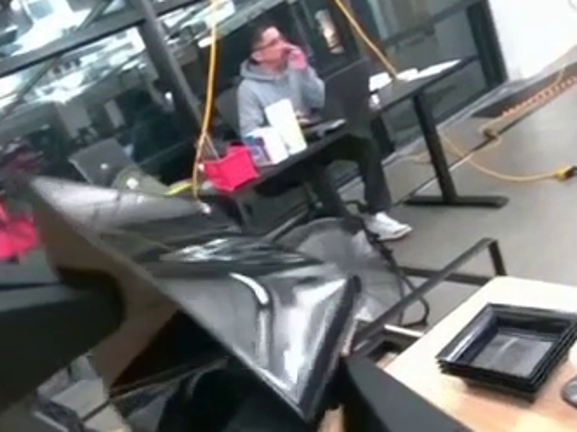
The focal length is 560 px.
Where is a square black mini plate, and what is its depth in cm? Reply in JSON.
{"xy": [506, 351], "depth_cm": 33.5}
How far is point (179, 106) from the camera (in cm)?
374.3
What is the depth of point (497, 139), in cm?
389.4
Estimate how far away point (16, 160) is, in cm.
353.2
